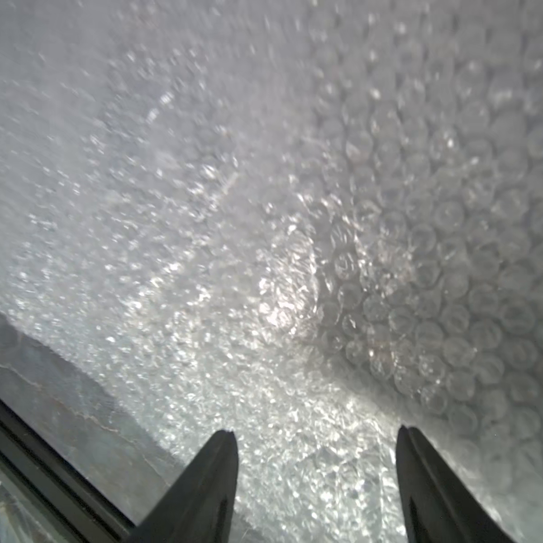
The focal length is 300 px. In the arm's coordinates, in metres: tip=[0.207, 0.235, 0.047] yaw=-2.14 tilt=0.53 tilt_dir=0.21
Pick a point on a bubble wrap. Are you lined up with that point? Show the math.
Bubble wrap: pixel (331, 219)
Where the gripper would land: (349, 394)
Gap right in the picture ≈ -0.007 m
Gap up in the picture ≈ 0.066 m
Picture right, in the arm's axes = (cos(yaw), sin(yaw)) = (cos(-2.14), sin(-2.14)) = (-0.539, -0.842)
Picture up, in the arm's axes = (-sin(yaw), cos(yaw)) = (0.842, -0.539)
Move = gap right × picture right + gap up × picture up = -0.007 × (-0.539, -0.842) + 0.066 × (0.842, -0.539) = (0.059, -0.030) m
Goal = tip + move = (0.207, 0.235) + (0.059, -0.030) = (0.266, 0.205) m
Distance to move = √(0.059² + (-0.030)²) = 0.066 m
Lined up (within 0.02 m)? 0.066 ≥ 0.02, so no
